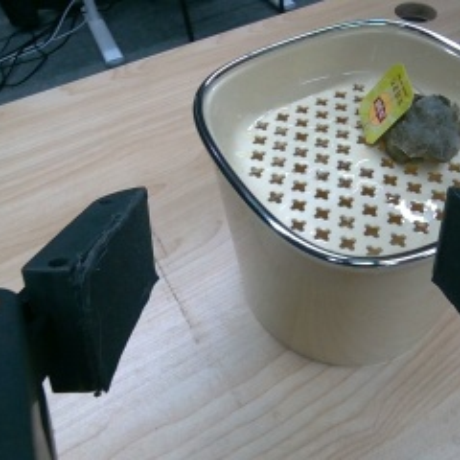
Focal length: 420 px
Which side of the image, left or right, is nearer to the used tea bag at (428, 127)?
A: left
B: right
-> B
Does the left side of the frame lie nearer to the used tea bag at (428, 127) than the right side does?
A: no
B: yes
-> A
